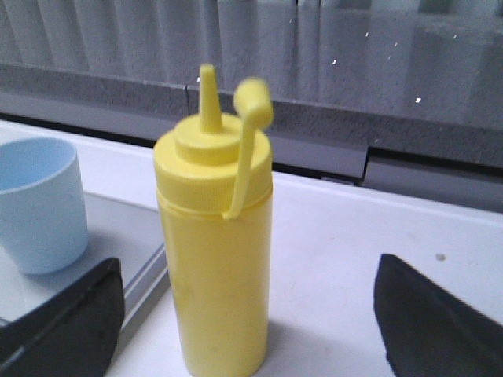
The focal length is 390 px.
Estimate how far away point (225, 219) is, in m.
0.18
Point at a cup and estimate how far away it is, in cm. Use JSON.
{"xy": [44, 237], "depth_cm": 27.5}
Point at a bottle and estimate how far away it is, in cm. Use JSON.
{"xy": [214, 161], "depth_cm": 17.8}
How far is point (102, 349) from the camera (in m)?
0.10
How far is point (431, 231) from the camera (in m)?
0.39
